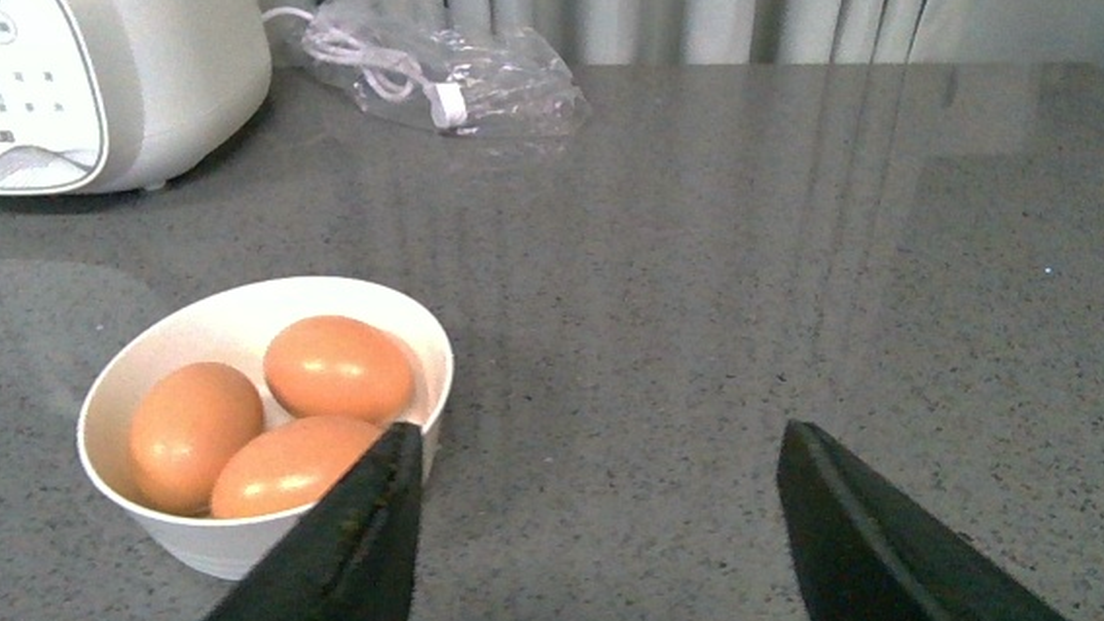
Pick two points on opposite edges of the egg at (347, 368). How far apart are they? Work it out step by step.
Real size ~ 5.5 cm
Edge pixels: (263, 360), (412, 375)
Size in pixels = sqrt((412 - 263)**2 + (375 - 360)**2) = 150 px
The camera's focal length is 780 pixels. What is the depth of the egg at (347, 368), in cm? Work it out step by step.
Distance from the camera = focal length * real size / size in pixels = 780 * 5.5 / 150 = 28.6 cm
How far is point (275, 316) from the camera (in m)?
0.298
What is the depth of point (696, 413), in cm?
30.4
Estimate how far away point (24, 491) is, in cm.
27.7
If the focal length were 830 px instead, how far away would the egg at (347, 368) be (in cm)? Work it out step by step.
Distance from the camera = focal length * real size / size in pixels = 830 * 5.5 / 150 = 30.4 cm
